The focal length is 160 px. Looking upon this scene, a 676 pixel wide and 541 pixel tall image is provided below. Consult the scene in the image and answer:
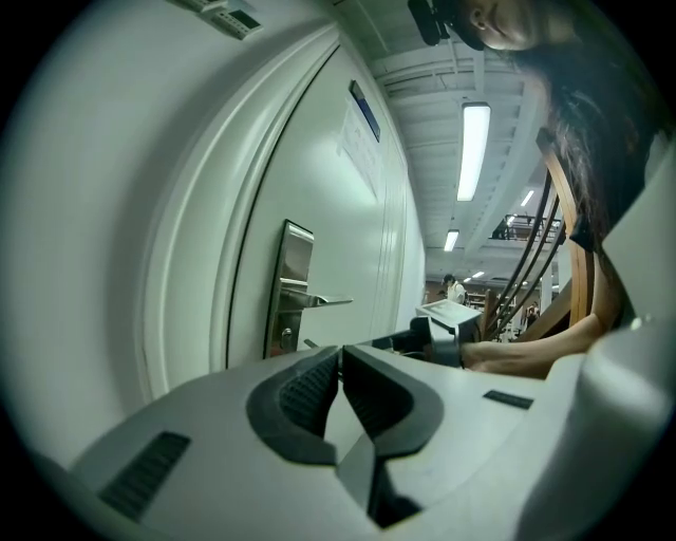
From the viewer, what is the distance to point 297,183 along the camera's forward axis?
0.27 meters

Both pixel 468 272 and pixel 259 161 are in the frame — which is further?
pixel 468 272

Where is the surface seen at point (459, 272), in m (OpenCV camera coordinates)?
(3.585, 0.080, 4.084)

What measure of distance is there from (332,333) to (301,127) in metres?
0.48

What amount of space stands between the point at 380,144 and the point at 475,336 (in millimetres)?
843

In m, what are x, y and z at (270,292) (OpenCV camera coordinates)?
(-0.110, 0.037, 0.244)

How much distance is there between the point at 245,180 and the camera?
18.7cm

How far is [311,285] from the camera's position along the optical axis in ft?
1.07

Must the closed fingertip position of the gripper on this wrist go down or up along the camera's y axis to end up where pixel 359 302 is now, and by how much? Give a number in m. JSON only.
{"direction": "down", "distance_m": 0.059}

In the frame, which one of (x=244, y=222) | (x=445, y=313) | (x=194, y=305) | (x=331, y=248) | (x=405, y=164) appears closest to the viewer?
(x=194, y=305)

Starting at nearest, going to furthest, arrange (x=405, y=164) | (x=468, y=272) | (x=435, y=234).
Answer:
(x=405, y=164) < (x=435, y=234) < (x=468, y=272)

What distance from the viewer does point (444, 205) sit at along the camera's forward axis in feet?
7.12

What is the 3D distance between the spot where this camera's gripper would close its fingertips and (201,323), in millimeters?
175

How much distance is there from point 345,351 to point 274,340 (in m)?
0.19

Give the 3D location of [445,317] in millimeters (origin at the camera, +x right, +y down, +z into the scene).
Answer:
(125, 57, 164)

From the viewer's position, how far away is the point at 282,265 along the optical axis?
9.78 inches

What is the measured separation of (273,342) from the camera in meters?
0.24

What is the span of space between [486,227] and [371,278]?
3.02m

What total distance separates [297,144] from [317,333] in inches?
15.83

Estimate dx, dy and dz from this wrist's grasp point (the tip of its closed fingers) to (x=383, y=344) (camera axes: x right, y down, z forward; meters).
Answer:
(0.042, 0.032, 0.056)

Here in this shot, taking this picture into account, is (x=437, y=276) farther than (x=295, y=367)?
Yes

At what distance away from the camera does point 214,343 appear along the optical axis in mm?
168

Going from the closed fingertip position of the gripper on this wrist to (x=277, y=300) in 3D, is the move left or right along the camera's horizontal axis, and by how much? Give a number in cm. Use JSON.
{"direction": "left", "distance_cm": 10.7}

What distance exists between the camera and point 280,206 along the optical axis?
24.7 centimetres

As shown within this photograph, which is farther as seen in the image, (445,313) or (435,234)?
(435,234)

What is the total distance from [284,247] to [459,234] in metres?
3.76

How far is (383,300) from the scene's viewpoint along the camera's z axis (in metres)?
0.76
